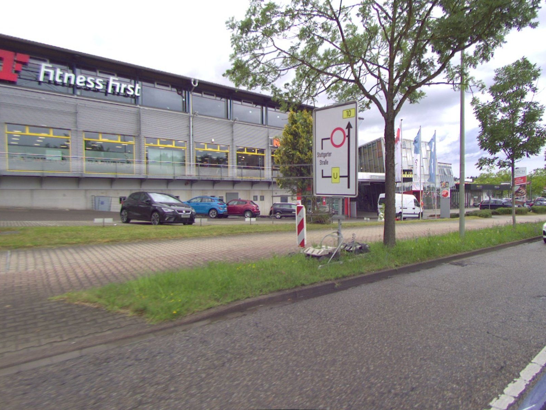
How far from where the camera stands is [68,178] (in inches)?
930

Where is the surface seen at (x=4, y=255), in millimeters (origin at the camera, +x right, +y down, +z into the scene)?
(-6051, 1084, 7951)

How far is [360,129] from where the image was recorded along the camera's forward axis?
7.11 m

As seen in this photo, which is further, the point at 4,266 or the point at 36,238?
the point at 36,238

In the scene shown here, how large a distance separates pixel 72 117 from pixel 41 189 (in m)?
5.07

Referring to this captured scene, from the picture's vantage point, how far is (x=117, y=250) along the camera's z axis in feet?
28.7

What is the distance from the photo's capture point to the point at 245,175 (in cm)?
3053

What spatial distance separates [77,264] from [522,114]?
18160 millimetres

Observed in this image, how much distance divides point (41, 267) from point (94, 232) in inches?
154

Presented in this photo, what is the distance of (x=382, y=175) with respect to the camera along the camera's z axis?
40.7 meters

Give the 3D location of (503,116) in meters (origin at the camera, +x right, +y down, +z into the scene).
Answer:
(10.51, -3.86, 14.94)

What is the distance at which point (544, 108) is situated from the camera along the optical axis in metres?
14.1

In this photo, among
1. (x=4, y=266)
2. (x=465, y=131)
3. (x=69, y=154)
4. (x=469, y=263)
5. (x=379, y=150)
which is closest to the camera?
(x=4, y=266)

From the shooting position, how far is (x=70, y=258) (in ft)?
25.2

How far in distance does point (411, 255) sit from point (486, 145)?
10630mm

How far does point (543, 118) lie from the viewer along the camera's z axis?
1460 cm

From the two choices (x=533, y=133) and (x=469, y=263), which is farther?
(x=533, y=133)

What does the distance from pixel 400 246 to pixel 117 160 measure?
2292cm

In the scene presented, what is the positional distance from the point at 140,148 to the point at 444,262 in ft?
76.9

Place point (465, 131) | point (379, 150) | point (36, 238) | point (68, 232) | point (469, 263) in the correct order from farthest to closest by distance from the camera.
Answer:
point (379, 150)
point (465, 131)
point (68, 232)
point (36, 238)
point (469, 263)

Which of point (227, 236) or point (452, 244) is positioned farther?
point (227, 236)

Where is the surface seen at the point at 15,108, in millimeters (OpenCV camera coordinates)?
(-16034, -5807, 21833)

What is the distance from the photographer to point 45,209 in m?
21.5
